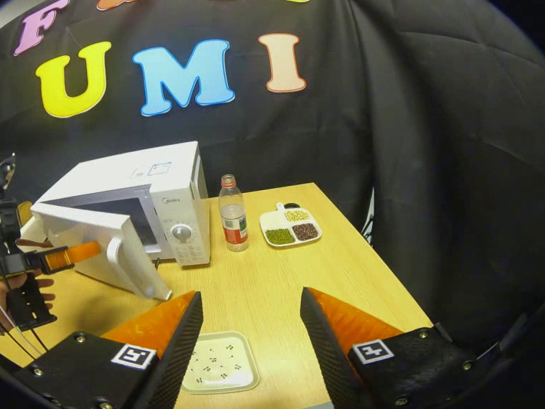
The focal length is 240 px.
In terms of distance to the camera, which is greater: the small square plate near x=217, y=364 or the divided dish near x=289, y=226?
divided dish

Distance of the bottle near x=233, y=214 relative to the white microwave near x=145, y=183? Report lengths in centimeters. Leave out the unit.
20.5

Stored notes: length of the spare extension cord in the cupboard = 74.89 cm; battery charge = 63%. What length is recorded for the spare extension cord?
74.89 cm

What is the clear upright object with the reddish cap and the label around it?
A bottle

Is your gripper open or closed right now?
Your gripper is open, with a gap between its two fingers.

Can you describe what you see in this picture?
A wooden table holds a white microwave with its door open, a bottle, a divided dish of small grains or beans and a pale tray, in front of a black curtain with colorful letters, with gripper fingers in the foreground.

